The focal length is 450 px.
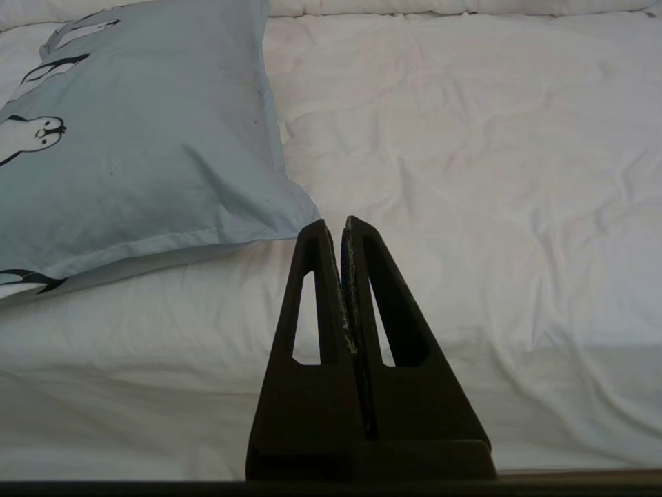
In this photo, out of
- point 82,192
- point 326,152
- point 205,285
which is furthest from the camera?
point 326,152

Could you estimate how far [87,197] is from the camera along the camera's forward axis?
0.356 meters

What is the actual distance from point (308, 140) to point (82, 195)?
1.171 feet

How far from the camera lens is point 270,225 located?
36.1 cm

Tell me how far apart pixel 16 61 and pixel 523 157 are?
0.918m

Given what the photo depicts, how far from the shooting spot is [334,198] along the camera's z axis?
54.3cm

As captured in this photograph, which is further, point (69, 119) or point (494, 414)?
point (494, 414)

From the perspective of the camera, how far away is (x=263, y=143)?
42.2cm

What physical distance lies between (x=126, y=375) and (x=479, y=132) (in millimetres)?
590

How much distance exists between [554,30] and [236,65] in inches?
35.22

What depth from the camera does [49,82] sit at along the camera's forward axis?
1.379 feet

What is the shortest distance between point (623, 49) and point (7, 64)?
49.66 inches

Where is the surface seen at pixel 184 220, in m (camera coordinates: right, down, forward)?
(-0.126, -0.024, 0.374)

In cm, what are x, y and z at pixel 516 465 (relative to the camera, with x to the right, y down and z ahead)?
(21.2, 25.0, 51.7)

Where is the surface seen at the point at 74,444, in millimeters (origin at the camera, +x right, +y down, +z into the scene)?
(-292, 224, 485)

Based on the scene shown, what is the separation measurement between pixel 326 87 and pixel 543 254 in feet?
1.593

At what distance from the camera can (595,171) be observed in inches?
24.46

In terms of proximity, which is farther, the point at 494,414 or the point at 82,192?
the point at 494,414

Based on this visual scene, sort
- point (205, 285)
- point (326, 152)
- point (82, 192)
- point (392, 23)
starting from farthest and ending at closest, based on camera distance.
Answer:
1. point (392, 23)
2. point (326, 152)
3. point (205, 285)
4. point (82, 192)

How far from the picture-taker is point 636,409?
479 millimetres

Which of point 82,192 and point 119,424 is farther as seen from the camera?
point 119,424

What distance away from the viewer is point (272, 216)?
35.9cm

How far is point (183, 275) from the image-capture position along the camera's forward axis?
0.442 m
